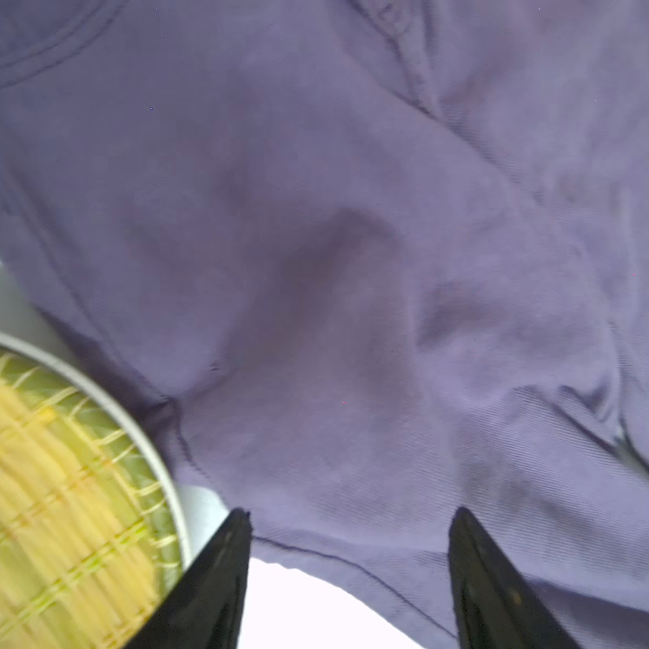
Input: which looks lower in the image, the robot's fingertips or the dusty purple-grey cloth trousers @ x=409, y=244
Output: the robot's fingertips
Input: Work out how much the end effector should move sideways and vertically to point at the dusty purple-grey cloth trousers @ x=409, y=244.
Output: right 32 mm, then up 35 mm
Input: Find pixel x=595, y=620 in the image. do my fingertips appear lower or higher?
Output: higher
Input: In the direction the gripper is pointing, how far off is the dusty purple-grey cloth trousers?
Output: 120 mm
